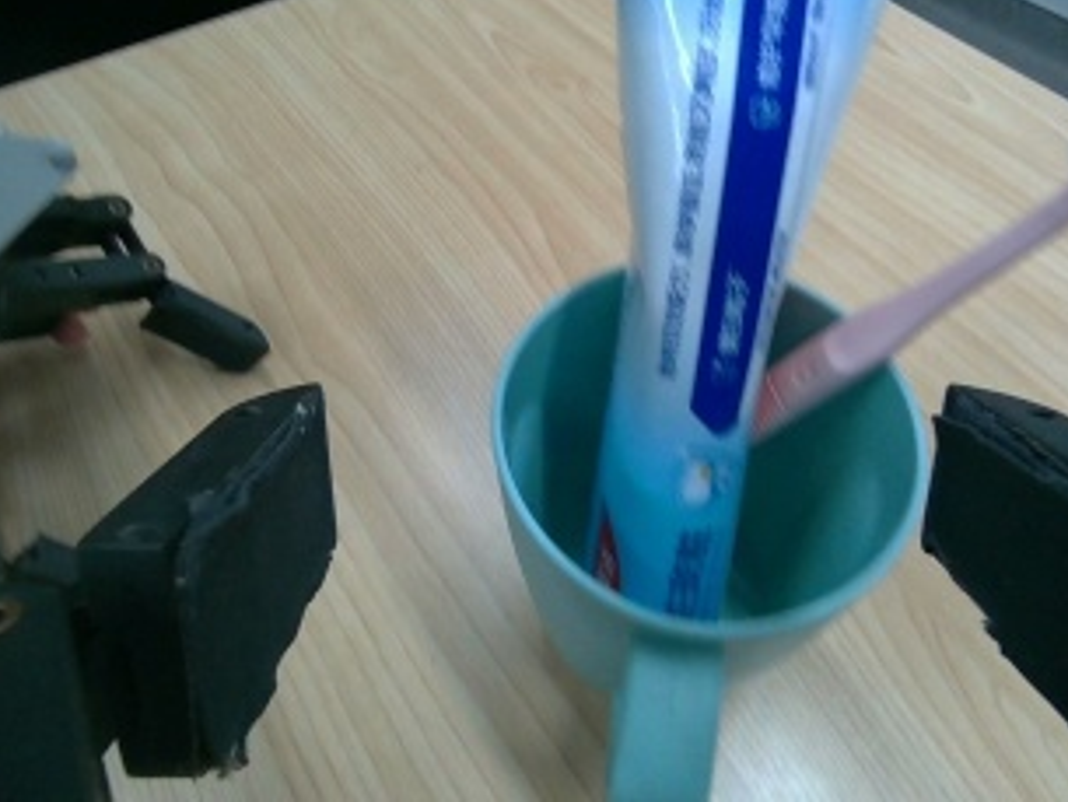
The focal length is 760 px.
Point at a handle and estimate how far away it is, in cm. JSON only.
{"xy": [670, 698], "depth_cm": 13.3}
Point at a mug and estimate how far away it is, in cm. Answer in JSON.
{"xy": [835, 488], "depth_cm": 18.6}
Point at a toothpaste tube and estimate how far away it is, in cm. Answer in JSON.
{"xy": [747, 33], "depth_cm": 12.7}
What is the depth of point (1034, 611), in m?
0.078
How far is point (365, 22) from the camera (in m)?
0.424
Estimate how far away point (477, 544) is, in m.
0.245
